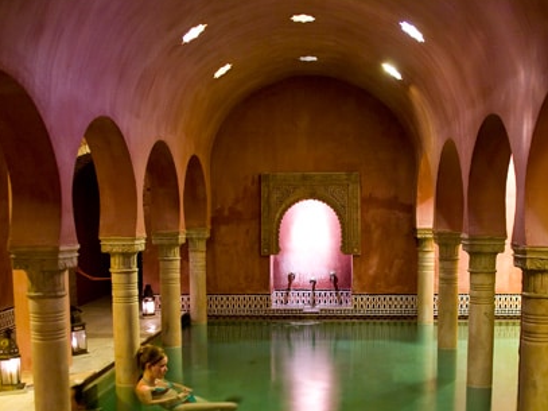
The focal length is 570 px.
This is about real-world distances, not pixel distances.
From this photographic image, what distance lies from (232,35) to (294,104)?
4.63m

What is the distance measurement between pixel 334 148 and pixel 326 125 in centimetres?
55

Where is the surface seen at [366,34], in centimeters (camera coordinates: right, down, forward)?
(139, -255, 844)

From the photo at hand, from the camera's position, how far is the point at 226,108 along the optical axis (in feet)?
40.8

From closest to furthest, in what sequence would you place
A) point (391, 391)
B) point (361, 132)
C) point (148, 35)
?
point (148, 35) → point (391, 391) → point (361, 132)

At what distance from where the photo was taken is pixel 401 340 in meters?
10.9

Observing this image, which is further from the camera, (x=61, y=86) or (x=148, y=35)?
(x=148, y=35)

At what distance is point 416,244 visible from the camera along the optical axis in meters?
12.6

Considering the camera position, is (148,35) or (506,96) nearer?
(506,96)

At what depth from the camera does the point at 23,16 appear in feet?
14.6

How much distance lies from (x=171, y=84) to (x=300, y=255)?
25.7 ft

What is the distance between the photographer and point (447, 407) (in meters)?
7.05

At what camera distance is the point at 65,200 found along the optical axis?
18.3 feet

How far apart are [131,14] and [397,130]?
26.6 feet

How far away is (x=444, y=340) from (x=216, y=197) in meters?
6.16

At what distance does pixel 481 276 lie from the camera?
7.35 meters

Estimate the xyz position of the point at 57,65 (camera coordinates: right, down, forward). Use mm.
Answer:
(-1924, -1247, 5229)

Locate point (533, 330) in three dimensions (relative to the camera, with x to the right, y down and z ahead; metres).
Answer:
(2.37, 1.14, 4.99)

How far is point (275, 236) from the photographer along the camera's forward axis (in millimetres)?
13024

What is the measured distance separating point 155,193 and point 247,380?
365 cm

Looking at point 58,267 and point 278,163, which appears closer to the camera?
point 58,267

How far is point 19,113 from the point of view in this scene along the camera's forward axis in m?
5.03

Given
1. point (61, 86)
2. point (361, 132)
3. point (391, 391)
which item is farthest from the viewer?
point (361, 132)
